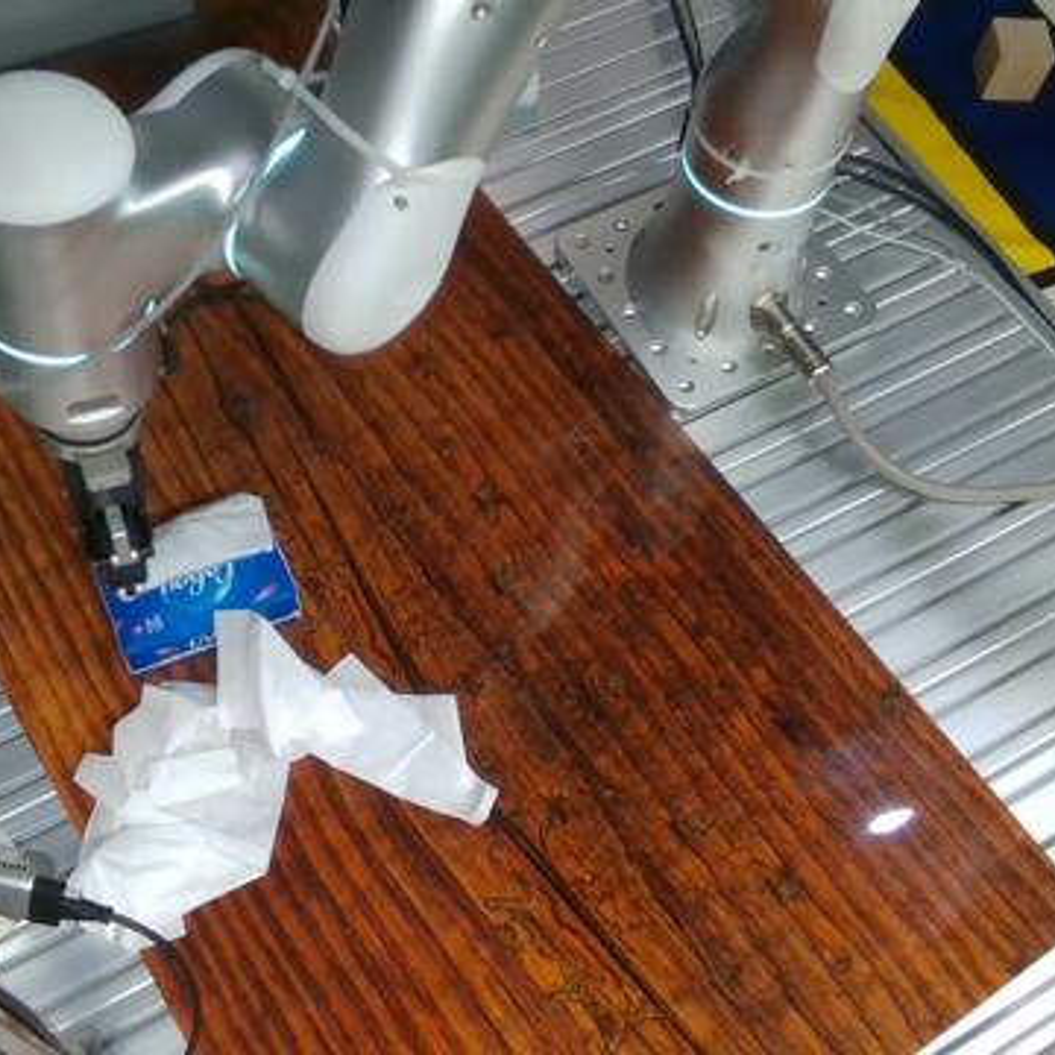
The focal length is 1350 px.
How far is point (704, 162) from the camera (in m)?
1.068
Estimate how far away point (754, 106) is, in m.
0.994
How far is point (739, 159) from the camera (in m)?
1.037
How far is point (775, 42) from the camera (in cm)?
94.7
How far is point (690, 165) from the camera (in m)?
1.093
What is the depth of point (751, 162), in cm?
103.3
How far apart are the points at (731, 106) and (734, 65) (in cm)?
3.0
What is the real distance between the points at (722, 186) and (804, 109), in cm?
10.3
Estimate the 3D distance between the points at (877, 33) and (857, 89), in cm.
6.6
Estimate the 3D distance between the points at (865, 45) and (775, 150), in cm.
11.4
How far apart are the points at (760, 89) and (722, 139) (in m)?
0.060
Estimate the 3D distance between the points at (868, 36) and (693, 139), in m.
0.189
